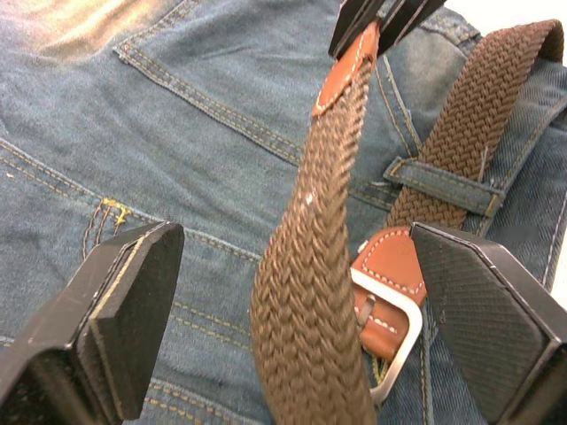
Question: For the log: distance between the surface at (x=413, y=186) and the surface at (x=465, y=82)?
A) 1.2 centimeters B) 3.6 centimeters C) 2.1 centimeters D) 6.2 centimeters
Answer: D

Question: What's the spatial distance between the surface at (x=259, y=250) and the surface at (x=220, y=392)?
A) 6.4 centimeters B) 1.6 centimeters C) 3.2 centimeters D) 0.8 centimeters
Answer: A

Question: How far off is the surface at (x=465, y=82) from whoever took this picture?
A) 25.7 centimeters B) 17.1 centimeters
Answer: B

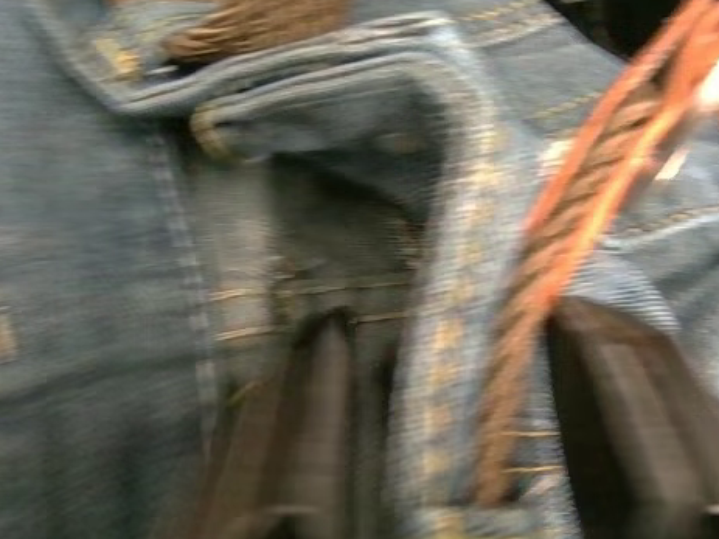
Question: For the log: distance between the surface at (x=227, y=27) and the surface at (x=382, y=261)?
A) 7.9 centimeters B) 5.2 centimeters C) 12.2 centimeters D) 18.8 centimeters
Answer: B

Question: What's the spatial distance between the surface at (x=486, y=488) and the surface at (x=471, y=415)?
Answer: 0.9 centimeters.

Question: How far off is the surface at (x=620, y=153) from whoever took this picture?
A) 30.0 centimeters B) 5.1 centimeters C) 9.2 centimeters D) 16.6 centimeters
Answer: C

